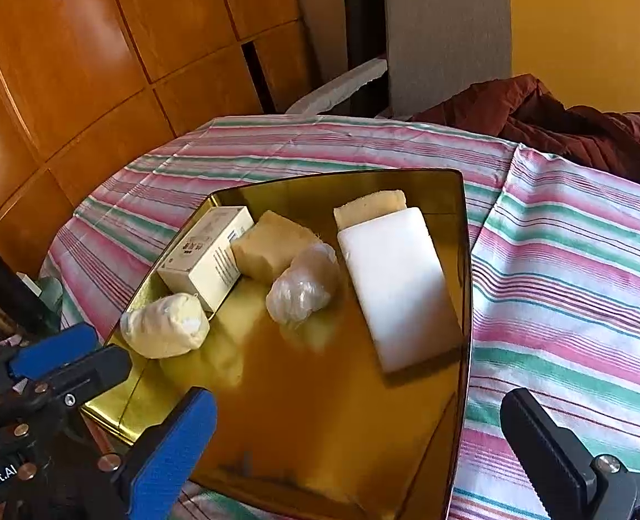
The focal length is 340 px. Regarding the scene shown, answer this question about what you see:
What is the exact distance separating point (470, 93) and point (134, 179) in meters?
0.729

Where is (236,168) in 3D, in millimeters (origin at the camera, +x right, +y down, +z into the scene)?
(-137, -151, 537)

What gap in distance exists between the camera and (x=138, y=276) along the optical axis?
408mm

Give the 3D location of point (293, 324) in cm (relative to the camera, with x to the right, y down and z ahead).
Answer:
(-2.2, 5.1, 27.1)

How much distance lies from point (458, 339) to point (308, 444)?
12.0 cm

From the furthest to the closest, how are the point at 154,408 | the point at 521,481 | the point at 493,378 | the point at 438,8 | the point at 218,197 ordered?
1. the point at 438,8
2. the point at 218,197
3. the point at 154,408
4. the point at 493,378
5. the point at 521,481

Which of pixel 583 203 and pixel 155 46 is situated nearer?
pixel 583 203

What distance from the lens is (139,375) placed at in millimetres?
275

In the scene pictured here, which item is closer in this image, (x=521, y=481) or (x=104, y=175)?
(x=521, y=481)

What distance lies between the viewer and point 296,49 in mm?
1229

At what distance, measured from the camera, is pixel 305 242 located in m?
0.303

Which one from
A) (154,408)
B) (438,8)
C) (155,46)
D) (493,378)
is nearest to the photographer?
(493,378)

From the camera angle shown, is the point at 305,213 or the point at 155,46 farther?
the point at 155,46

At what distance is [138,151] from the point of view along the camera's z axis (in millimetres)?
878

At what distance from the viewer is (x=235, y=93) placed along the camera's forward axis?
3.595 feet

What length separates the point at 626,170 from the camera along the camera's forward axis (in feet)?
1.092

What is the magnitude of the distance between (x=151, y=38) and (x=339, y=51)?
0.782 meters

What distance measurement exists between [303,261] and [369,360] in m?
0.091

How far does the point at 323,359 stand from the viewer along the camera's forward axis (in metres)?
0.244

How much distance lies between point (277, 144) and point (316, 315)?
0.382 m

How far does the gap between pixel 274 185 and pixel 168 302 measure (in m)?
0.168

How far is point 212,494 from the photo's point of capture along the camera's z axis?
18.4cm

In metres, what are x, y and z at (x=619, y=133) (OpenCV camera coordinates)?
(0.435, -0.206, 0.340)
